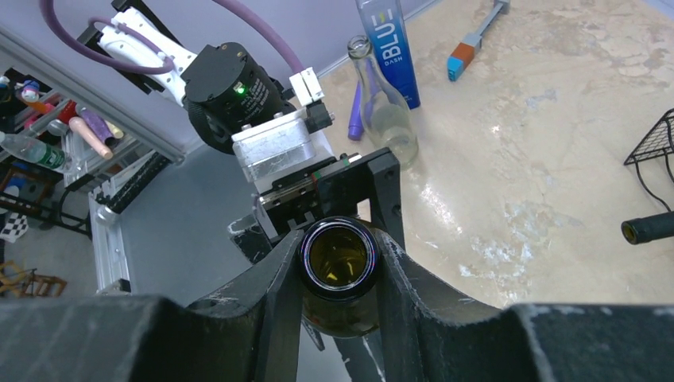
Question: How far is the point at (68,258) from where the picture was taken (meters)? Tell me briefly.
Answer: Depth: 2.031 m.

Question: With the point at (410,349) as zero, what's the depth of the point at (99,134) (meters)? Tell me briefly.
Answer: Around 1.005 m deeper.

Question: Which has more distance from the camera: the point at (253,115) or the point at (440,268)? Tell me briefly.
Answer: The point at (440,268), I'd say.

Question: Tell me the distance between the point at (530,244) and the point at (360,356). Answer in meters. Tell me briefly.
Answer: My estimate is 0.337 m.

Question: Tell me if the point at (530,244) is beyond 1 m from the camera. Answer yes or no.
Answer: no

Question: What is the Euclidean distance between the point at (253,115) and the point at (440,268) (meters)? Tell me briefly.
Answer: About 0.447 m.

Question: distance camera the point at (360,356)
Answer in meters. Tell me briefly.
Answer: 0.577 m, roughly.

